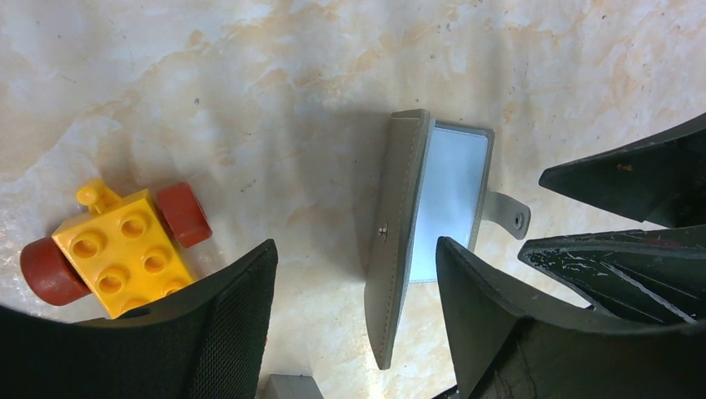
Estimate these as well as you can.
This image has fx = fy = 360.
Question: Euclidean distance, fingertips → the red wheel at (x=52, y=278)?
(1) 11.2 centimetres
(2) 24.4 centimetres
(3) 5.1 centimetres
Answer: (1) 11.2 centimetres

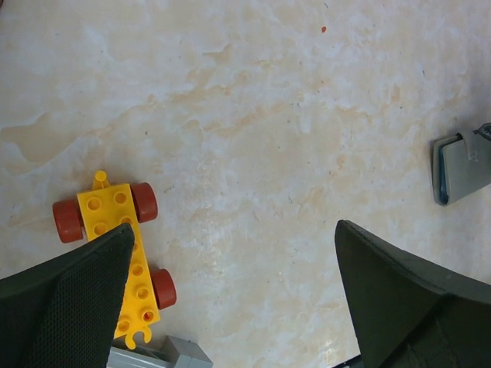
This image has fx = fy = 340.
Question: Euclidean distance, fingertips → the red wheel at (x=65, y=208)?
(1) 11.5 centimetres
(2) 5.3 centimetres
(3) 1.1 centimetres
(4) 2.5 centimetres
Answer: (1) 11.5 centimetres

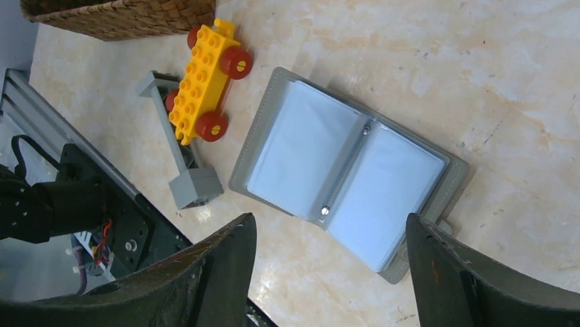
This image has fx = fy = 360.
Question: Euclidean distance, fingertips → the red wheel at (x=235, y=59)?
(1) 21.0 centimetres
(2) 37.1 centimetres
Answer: (1) 21.0 centimetres

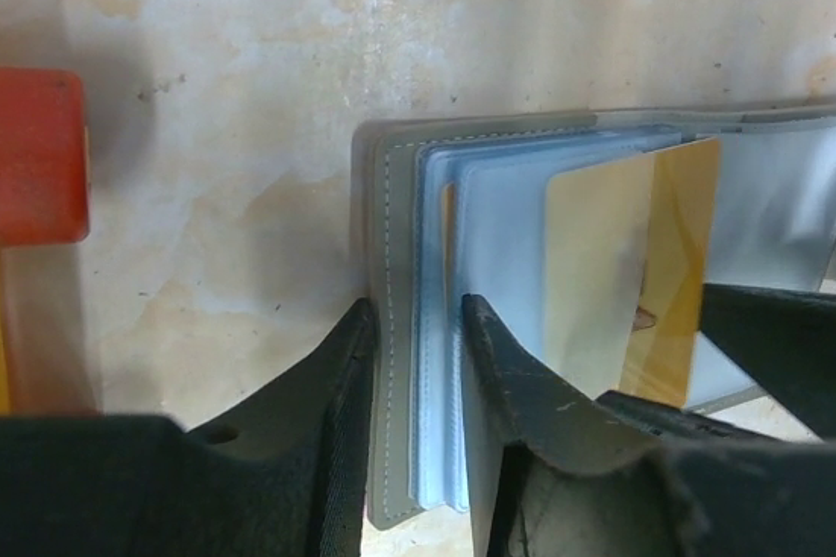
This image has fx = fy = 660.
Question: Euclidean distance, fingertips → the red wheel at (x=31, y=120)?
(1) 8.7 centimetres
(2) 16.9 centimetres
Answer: (1) 8.7 centimetres

